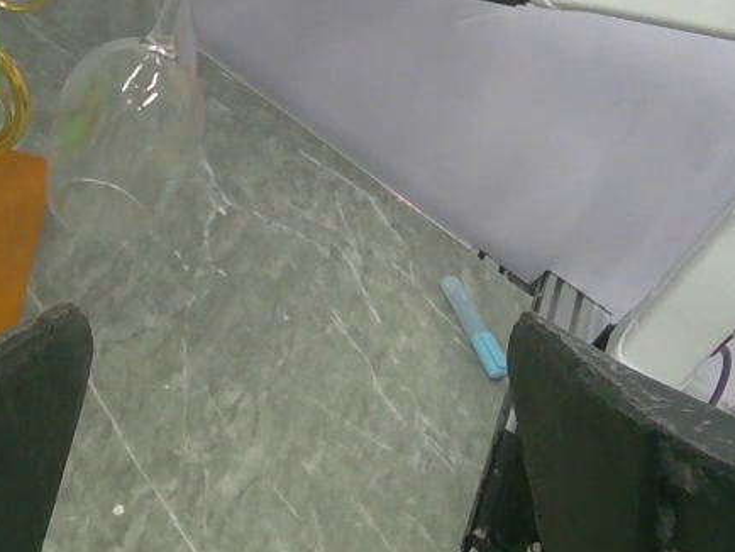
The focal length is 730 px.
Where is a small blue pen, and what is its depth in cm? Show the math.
Location: (480, 339)
Opposite edges: (448, 276), (502, 378)
Apparent size = √((502 − 448)² + (378 − 276)²) = 115 px
Actual size ≈ 11.8 cm
Distance = focal length × actual size / apparent size = 730 × 11.8 / 115 = 74.9 cm
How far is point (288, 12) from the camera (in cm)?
83.3
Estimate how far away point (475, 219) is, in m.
0.868
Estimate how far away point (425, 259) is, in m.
0.775
